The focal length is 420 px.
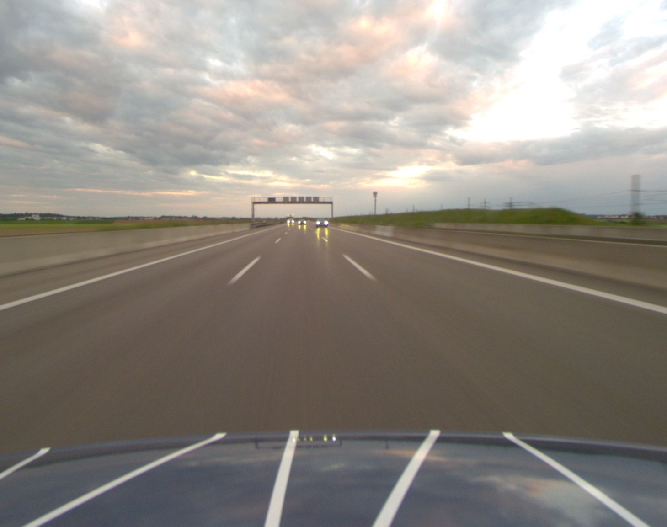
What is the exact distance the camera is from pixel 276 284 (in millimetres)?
10683

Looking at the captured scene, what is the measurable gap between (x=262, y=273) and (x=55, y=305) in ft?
19.0

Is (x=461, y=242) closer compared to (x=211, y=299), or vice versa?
(x=211, y=299)

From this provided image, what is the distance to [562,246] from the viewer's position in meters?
11.3

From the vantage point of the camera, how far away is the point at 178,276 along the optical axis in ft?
40.2

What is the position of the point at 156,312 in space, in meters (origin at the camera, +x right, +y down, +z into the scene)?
(-3.31, 0.89, 7.53)

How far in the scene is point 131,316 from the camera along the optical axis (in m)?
7.19

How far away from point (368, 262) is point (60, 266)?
11.4 meters

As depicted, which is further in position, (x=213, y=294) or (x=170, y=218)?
(x=170, y=218)

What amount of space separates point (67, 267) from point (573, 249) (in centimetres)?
1667

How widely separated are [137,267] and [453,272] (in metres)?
10.9

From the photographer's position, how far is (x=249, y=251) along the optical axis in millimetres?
21474

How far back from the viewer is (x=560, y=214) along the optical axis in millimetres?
54044

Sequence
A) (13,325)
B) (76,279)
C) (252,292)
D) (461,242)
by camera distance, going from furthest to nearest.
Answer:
(461,242) > (76,279) > (252,292) > (13,325)

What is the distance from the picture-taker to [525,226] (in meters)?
48.2

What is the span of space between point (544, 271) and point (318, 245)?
1465 centimetres

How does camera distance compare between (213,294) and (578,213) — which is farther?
(578,213)

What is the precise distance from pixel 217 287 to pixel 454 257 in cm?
929

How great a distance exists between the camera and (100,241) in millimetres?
18057

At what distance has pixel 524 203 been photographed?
66.4 meters

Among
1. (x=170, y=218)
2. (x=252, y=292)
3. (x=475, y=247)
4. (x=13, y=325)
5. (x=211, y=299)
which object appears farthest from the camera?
(x=170, y=218)

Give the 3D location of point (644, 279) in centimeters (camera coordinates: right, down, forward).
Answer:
(593, 26, 873)

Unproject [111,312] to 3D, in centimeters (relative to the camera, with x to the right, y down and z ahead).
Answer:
(-417, 91, 753)
